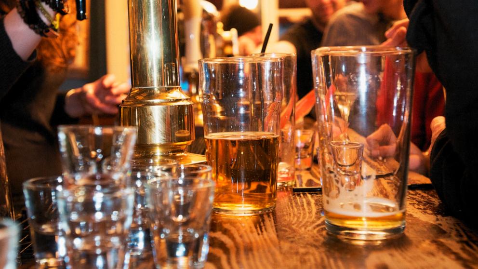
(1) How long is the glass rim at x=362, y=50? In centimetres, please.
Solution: 8.7
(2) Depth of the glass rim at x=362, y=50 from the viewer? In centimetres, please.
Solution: 68.6
